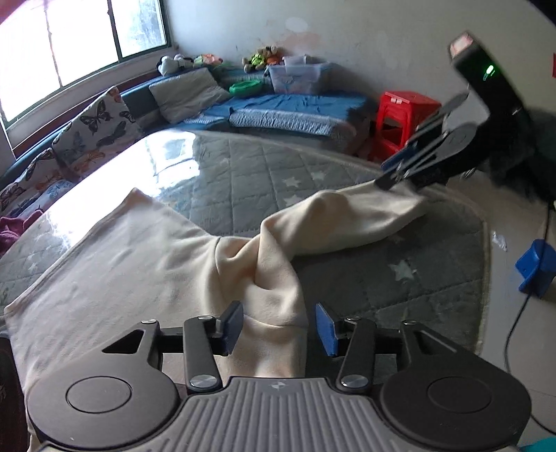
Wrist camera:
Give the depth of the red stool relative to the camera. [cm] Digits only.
112.0
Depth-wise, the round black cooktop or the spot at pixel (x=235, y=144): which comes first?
Not visible.
